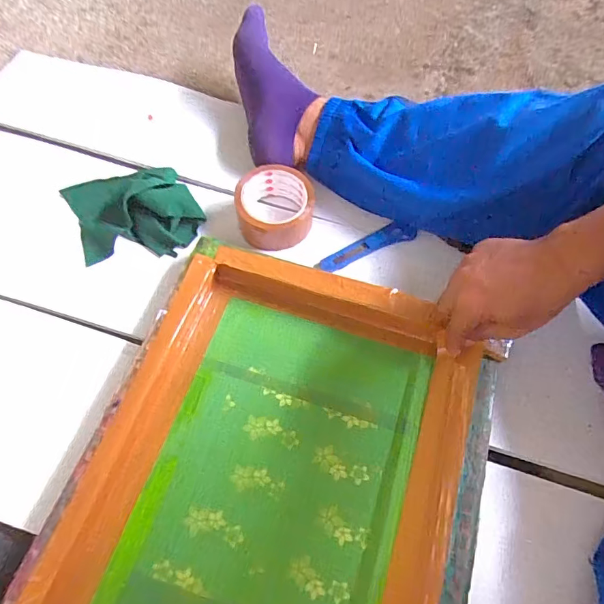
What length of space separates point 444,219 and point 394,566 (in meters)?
0.384

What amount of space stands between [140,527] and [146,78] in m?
0.601

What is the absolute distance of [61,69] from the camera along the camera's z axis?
68.1cm

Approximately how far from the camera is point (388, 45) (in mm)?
740

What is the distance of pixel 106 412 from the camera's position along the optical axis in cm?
44.1

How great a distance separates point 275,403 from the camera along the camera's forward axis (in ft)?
1.564

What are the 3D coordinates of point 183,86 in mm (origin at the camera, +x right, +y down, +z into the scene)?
(-176, -321, 666)

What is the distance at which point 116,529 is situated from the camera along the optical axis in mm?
410

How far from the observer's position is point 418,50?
0.740 metres

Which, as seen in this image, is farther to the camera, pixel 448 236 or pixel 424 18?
pixel 424 18

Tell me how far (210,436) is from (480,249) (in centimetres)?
32.3

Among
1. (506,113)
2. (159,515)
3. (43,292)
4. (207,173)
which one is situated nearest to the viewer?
(159,515)

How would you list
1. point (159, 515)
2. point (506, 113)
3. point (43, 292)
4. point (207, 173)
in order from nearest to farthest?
point (159, 515)
point (506, 113)
point (43, 292)
point (207, 173)

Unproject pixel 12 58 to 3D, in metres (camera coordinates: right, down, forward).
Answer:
(-0.461, -0.388, 0.712)

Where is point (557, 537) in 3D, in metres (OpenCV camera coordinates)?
(0.241, 0.223, 0.423)

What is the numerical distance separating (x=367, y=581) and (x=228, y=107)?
60.9 cm

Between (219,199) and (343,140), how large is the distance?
177 millimetres

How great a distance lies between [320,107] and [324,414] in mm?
379

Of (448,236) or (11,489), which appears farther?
(448,236)

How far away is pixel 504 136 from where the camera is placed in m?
0.466

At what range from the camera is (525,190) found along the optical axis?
18.89 inches

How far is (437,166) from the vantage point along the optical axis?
0.504 metres

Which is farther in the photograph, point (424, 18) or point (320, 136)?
point (424, 18)
